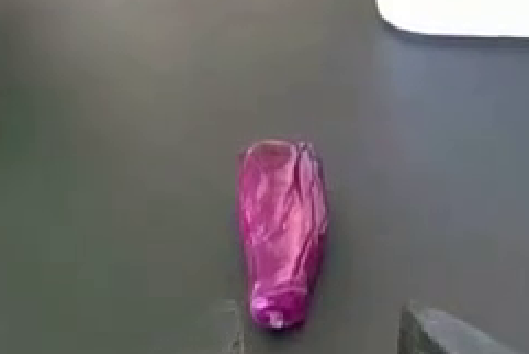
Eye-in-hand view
What's the depth of the tiny purple eggplant in this frame?
A) 6.4 in
B) 3.0 in
Answer: A)
Judging by the image, how wide do you think the tiny purple eggplant is?
A) 0.8 in
B) 1.6 in
Answer: A)
